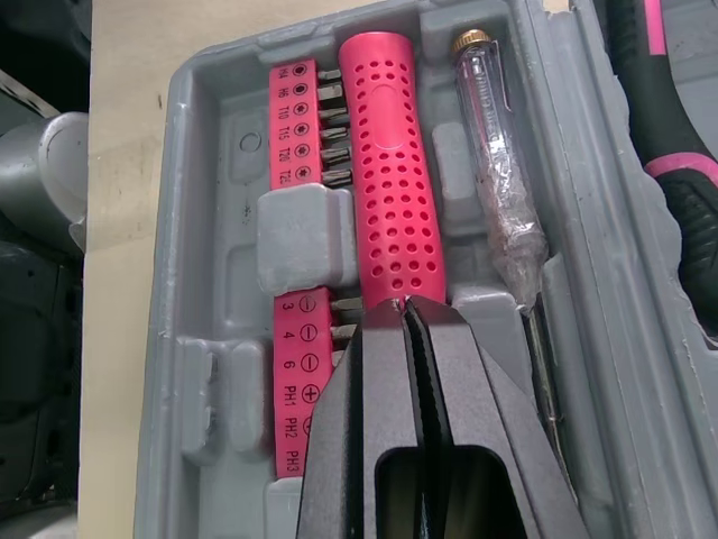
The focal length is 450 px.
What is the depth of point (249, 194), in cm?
14.3
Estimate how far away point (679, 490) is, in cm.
8.8
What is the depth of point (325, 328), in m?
0.117
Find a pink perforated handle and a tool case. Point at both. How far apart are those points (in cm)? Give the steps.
Pink perforated handle: pixel (397, 224), depth ~ 11.6 cm
Tool case: pixel (634, 362), depth ~ 9.7 cm
Offset in the image plane ~ 6.0 cm
Depth offset = 11.6 - 9.7 = 1.9 cm
Distance = sqrt(offset in the image plane**2 + depth offset**2) = sqrt(6.0**2 + 1.9**2) = 6.3 cm
